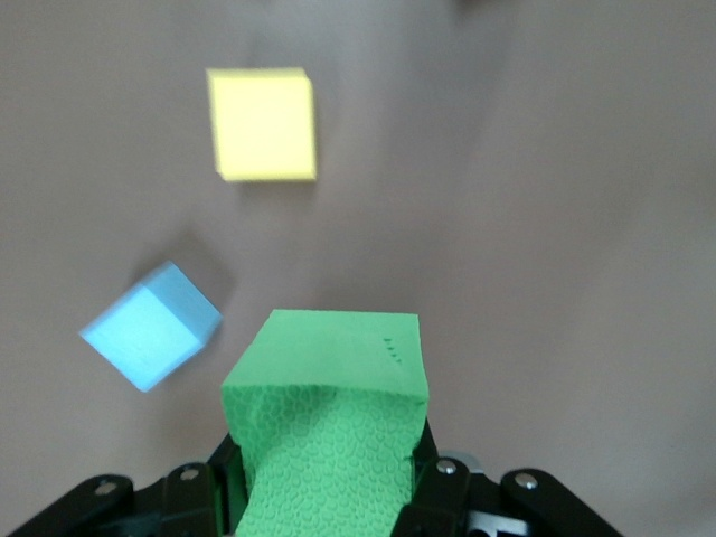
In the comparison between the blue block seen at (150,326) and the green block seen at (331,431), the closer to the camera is the green block.
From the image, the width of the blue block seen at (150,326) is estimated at three inches.
